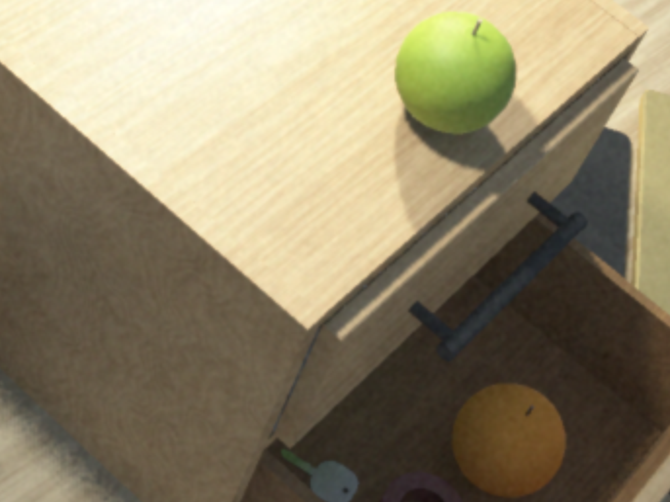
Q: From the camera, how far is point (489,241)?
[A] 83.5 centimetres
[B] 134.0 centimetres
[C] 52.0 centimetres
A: A
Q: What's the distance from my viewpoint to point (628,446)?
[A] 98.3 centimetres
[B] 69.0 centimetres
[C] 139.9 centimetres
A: A
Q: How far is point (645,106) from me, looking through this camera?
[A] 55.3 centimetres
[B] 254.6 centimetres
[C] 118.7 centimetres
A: C
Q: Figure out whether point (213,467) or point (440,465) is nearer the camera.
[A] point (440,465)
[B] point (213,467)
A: B
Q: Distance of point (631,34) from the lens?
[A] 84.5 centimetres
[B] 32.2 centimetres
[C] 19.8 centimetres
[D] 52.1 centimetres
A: A
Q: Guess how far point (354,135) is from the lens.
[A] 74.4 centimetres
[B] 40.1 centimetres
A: A
